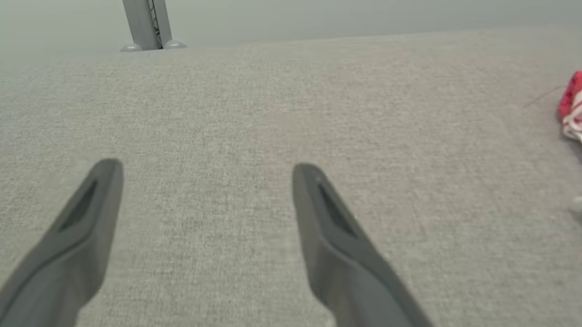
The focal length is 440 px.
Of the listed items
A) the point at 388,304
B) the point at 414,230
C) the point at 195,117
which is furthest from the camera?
the point at 195,117

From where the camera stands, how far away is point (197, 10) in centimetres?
61.6

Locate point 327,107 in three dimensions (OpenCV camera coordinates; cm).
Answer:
(2.2, -3.5, 27.4)

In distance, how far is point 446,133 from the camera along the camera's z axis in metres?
0.253

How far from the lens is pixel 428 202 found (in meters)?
0.211

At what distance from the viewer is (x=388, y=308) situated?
0.243 feet

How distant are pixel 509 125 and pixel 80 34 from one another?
599mm

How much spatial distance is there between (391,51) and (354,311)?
0.298 m

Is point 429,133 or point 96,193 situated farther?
point 429,133

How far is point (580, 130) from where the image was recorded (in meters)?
0.240

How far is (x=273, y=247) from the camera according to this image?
0.190 m

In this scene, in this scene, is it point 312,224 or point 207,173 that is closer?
point 312,224

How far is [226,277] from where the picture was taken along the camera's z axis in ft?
0.584

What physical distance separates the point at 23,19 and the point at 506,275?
69.3cm

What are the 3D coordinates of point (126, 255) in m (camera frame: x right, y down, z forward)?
(-0.072, 0.041, 0.185)

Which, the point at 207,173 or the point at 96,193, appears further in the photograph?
the point at 207,173

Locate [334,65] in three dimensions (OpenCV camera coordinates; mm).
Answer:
(31, -72, 328)

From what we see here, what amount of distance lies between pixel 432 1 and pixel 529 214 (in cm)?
48.1

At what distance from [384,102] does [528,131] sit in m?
0.076

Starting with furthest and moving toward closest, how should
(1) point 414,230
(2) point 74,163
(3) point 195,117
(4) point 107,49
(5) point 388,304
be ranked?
(4) point 107,49 > (3) point 195,117 > (2) point 74,163 > (1) point 414,230 > (5) point 388,304

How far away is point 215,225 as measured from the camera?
198 millimetres

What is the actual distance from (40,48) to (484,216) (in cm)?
67.1

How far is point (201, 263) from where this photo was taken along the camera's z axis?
18.2cm
